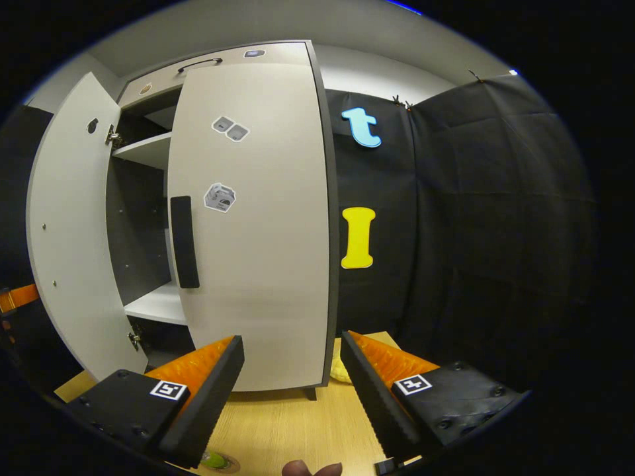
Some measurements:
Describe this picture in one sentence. A wide-angle view from a gripper shows a pale cabinet beside black curtains, with a blue letter and a yellow letter hung on the dark fabric.
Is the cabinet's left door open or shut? Open
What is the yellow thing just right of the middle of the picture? A letter I
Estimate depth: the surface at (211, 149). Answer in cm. 24.7 centimetres
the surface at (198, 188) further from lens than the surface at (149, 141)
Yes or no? no
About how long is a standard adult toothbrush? About 19 cm
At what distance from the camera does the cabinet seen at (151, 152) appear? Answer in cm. 37.5 centimetres
